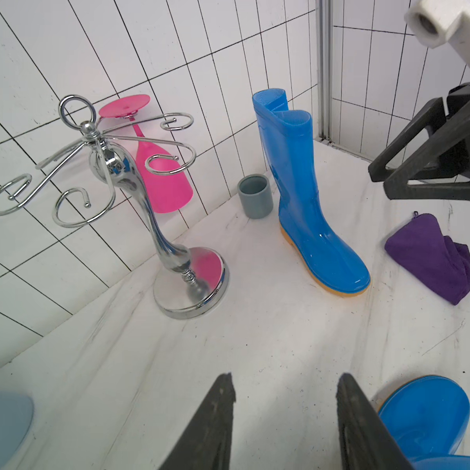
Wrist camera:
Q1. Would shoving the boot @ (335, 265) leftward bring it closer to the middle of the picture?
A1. yes

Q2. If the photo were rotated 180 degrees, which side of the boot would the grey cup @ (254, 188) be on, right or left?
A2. right

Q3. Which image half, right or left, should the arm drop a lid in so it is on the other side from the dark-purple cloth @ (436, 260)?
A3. left

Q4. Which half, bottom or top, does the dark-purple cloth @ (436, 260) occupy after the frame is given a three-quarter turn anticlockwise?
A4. bottom

